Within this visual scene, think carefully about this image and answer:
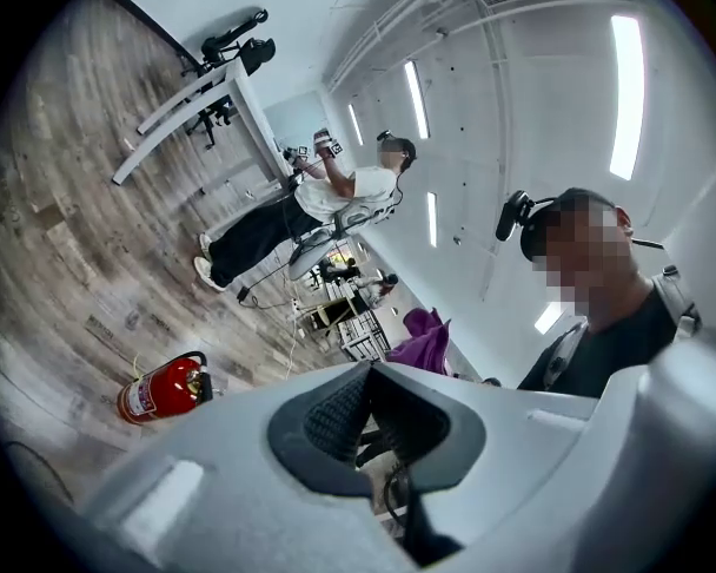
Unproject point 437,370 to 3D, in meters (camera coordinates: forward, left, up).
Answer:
(0.189, -0.092, -0.100)

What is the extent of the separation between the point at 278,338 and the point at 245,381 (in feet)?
2.033

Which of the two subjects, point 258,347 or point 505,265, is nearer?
point 258,347

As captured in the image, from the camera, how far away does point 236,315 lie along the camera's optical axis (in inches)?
42.12

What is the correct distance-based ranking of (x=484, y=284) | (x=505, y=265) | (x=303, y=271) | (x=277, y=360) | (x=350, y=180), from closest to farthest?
(x=350, y=180) → (x=303, y=271) → (x=277, y=360) → (x=505, y=265) → (x=484, y=284)

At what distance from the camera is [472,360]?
2771mm

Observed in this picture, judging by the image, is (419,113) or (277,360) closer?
(277,360)

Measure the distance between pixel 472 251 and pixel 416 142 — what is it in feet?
9.154

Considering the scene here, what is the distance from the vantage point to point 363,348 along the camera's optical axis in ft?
13.747

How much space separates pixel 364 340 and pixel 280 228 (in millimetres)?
3418

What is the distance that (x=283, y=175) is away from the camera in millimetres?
875

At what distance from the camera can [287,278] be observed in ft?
8.186

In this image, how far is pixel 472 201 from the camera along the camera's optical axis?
8.870ft

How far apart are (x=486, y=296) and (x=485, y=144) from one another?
9.483ft

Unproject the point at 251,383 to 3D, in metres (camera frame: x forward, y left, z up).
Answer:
(0.903, 0.625, -0.574)

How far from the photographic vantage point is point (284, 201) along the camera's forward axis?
854mm

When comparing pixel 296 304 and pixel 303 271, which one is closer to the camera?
pixel 303 271

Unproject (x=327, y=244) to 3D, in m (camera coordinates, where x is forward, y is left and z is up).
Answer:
(0.942, 0.163, 0.226)

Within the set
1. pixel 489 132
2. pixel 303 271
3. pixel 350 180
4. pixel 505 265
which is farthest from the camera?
pixel 505 265

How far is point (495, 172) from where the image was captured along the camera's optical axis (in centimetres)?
197.3

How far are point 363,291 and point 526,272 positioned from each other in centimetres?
262.7

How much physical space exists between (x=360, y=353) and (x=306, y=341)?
2377 millimetres

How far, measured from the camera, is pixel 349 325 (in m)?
4.300
